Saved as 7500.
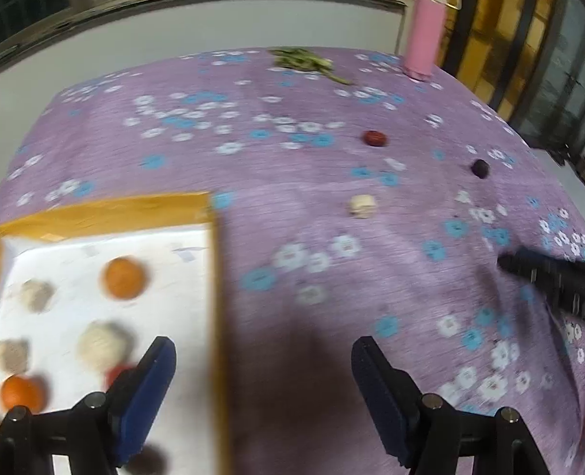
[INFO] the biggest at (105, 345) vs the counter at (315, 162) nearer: The biggest.
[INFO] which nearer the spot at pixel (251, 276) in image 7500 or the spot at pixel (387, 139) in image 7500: The spot at pixel (251, 276) in image 7500.
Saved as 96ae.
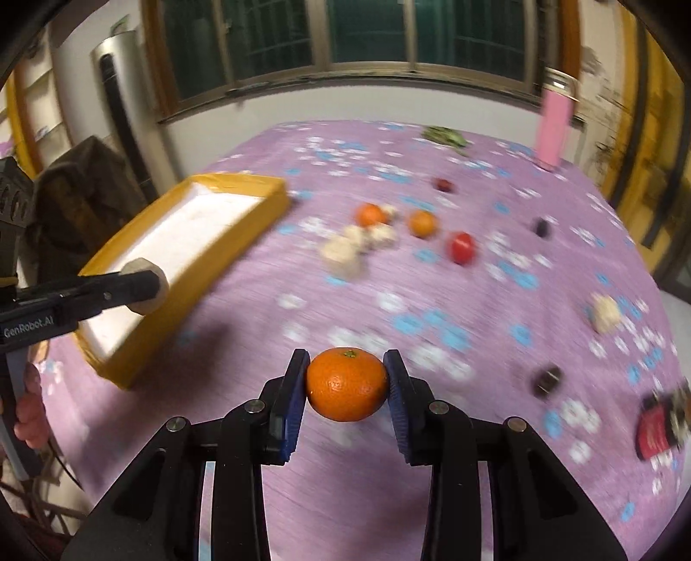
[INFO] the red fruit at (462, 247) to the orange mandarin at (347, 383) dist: 189 millimetres.
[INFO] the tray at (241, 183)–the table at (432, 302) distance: 311 millimetres.
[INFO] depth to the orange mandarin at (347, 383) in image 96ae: 93 millimetres.
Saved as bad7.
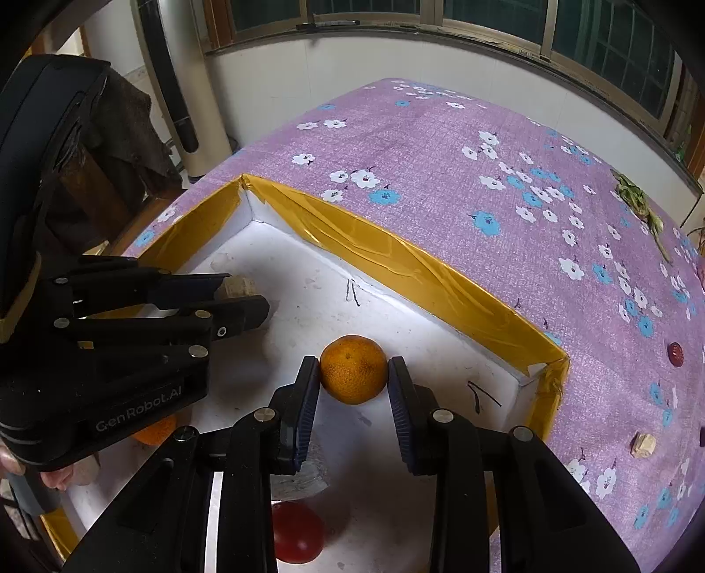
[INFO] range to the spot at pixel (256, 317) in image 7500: 191 millimetres.
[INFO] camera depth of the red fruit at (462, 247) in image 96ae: 228 millimetres.
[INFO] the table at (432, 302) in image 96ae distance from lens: 215 millimetres.
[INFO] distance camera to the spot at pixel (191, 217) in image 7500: 218 millimetres.
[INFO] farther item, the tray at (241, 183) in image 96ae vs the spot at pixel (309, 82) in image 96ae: The spot at pixel (309, 82) in image 96ae.
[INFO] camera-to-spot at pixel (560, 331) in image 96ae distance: 178 millimetres.
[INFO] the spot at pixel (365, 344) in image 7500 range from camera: 101 millimetres.
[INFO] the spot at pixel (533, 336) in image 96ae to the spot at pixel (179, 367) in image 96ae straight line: 303 millimetres.
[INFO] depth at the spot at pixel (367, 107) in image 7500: 387 millimetres.
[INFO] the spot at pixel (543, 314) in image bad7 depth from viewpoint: 143 millimetres.
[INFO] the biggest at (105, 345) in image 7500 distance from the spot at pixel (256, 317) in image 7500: 101 millimetres.
